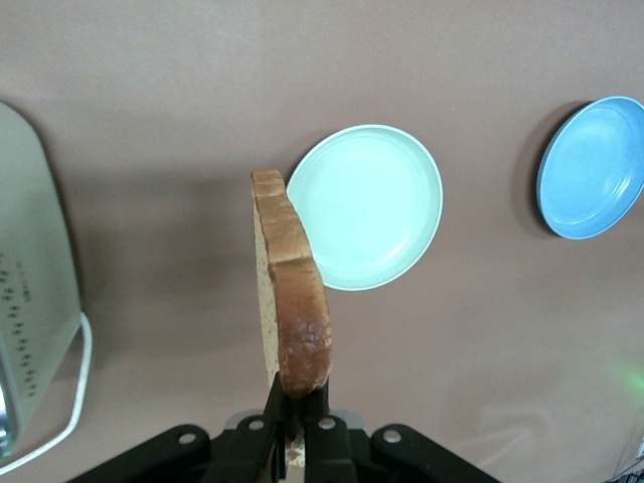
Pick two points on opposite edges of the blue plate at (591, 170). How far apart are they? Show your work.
Real size ≈ 19.3 cm
Edge pixels: (590, 104), (590, 236)
Apparent size = 236 - 104 = 132 px
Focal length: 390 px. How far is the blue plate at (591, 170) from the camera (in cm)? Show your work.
Depth = focal length · real size / apparent size = 390 · 19.3 / 132 = 57.0 cm
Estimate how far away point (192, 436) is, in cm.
11.0
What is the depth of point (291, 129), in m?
0.419
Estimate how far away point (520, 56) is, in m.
0.467
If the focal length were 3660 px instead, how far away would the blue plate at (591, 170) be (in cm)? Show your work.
Depth = focal length · real size / apparent size = 3660 · 19.3 / 132 = 535.1 cm
